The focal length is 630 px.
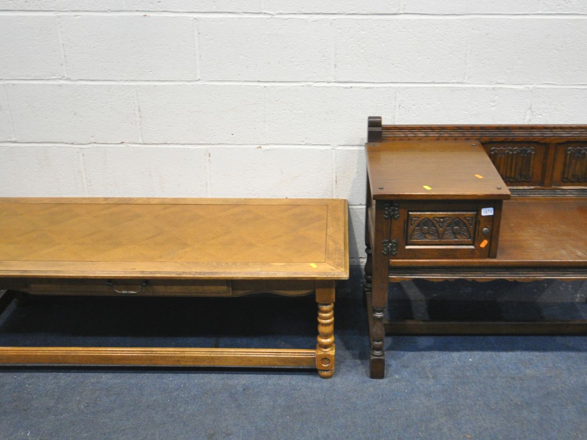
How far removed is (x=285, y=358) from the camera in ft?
7.58

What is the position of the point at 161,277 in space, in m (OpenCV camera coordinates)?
(-0.44, 0.19, 2.15)

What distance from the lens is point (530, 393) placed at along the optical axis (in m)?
2.24

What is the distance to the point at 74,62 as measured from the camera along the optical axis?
8.03ft

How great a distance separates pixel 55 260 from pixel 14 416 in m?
0.55

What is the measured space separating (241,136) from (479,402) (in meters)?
1.34

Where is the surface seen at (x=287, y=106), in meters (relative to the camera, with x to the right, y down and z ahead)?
(-0.02, -0.45, 2.46)

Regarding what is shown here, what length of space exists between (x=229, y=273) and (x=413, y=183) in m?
0.68

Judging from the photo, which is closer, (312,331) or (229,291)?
(229,291)

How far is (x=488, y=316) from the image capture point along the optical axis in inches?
106

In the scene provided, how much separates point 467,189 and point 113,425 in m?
1.41

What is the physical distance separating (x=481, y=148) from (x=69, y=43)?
161cm

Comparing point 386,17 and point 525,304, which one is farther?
point 525,304

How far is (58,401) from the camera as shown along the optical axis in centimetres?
228

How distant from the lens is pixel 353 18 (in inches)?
90.9

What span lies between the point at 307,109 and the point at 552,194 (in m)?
1.03

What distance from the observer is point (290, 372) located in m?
2.37

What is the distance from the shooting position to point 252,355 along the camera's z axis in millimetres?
2313

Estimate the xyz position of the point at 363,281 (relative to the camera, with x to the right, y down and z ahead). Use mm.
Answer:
(310, 275, 2809)

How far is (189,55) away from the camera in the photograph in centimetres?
240
